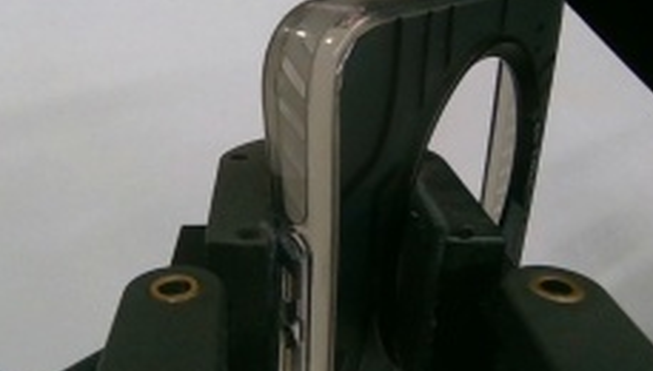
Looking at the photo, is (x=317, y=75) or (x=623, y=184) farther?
(x=623, y=184)

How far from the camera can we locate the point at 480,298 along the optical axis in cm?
8.3

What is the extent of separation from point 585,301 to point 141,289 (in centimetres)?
5.3

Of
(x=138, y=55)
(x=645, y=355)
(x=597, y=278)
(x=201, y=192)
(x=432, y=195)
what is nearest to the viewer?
(x=645, y=355)

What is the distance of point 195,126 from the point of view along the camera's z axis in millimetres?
338

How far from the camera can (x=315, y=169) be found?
79mm

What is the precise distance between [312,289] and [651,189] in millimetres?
478

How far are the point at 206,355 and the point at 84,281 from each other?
0.223 meters

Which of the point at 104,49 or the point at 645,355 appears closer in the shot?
the point at 645,355

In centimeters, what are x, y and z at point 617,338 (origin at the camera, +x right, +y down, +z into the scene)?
(3.0, 1.6, 6.9)

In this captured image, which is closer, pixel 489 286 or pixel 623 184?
pixel 489 286

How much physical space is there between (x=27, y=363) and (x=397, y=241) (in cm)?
20.2

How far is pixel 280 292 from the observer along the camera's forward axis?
0.086 m

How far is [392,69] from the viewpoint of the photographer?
0.081 metres

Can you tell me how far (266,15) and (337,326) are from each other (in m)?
0.358

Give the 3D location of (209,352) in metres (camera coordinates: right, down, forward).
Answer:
(-0.012, 0.017, 0.063)

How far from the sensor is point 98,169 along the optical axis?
0.972ft

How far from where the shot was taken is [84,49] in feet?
1.090

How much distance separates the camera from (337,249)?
0.269 ft

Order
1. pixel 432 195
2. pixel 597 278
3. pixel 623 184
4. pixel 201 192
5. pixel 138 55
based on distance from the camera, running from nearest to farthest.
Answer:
pixel 432 195, pixel 201 192, pixel 138 55, pixel 597 278, pixel 623 184

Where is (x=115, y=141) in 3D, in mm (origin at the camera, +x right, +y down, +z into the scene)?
(-109, -23, 310)

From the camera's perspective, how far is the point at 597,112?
0.524 metres
